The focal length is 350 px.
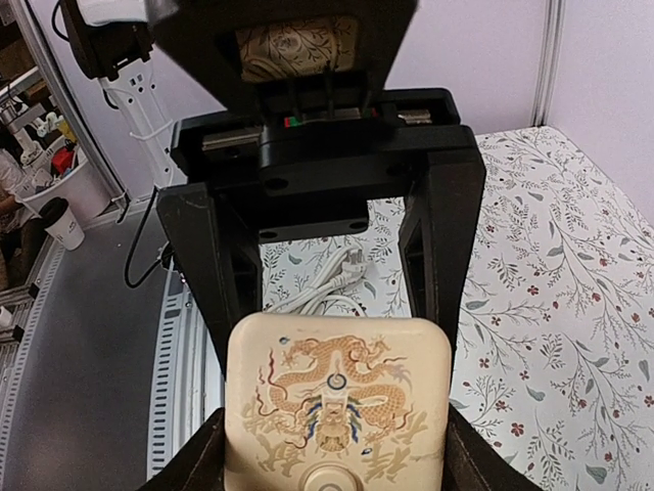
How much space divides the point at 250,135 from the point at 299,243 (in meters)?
0.451

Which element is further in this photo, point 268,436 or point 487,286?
point 487,286

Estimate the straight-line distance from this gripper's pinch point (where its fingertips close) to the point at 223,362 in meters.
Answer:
0.040

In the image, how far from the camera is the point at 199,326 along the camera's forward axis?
479mm

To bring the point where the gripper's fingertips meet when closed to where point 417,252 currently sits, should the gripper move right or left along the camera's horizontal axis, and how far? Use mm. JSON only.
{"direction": "right", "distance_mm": 35}

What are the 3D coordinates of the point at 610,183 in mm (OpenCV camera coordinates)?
(573, -121, 540)

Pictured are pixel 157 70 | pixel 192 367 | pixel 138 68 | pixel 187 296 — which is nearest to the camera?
pixel 138 68

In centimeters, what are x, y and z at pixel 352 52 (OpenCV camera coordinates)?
(0.5, -3.7, 6.0)

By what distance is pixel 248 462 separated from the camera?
7.3 cm

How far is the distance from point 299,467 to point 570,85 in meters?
0.845

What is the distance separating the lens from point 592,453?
268 mm

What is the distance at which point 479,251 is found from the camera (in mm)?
493

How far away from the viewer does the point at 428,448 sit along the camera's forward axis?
0.072 meters

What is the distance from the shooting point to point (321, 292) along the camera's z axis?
18.79 inches

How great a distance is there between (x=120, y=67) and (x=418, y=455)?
445mm

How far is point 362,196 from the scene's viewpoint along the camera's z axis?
14.6 centimetres

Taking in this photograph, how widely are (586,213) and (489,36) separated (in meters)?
0.401

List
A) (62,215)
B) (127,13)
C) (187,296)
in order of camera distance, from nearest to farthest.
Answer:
(127,13), (187,296), (62,215)

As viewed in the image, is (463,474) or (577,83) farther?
(577,83)

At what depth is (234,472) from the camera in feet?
0.238

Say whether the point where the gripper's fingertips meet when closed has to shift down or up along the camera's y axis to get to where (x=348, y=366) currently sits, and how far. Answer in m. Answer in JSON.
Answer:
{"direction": "up", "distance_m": 0.023}

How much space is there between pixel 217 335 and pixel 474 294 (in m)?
0.419

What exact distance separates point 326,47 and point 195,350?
475mm

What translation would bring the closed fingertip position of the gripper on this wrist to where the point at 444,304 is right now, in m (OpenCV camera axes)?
(0.034, -0.034, 0.009)

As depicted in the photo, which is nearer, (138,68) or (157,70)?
(138,68)

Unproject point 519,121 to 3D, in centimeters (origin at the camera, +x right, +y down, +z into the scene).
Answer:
(47.4, -30.2, 74.0)

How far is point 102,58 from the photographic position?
295 millimetres
